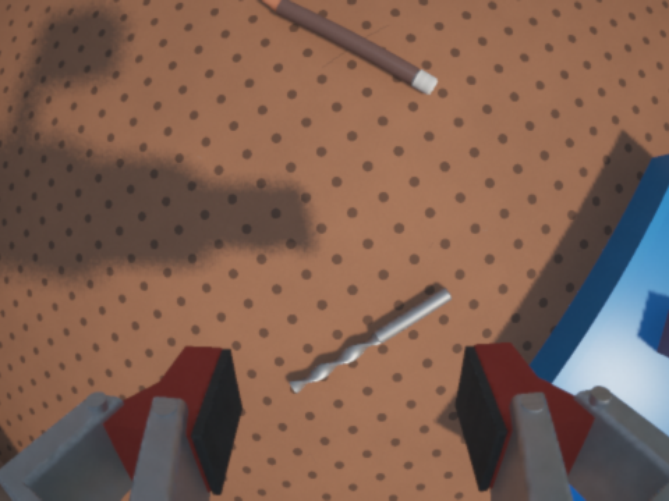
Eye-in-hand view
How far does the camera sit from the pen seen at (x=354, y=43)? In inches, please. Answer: about 6.6 inches
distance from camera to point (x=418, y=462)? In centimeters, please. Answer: about 18.5 centimeters
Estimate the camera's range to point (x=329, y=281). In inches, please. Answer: about 7.2 inches
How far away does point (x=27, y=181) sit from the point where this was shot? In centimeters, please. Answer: about 19.5 centimeters
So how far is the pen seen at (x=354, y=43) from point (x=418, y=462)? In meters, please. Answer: about 0.188 meters
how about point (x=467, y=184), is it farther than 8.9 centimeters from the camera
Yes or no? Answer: yes
